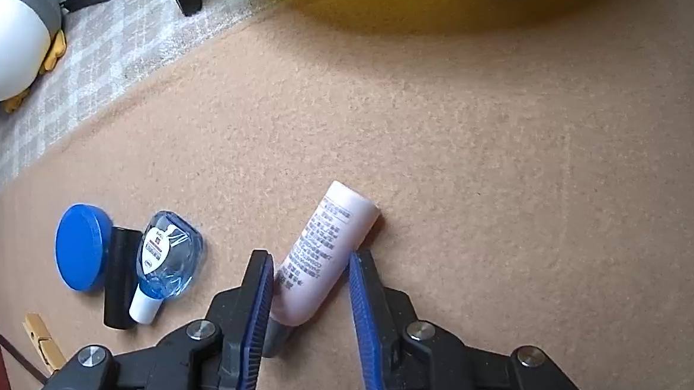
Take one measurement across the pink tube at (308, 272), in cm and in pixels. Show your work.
True size ≈ 2.1 cm
Edge pixels: (285, 256), (332, 289)
Size in the image = √((332 - 285)² + (289 - 256)²) = 57 px
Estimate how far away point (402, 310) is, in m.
0.089
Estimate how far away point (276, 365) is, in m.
0.135
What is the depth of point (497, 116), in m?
0.129
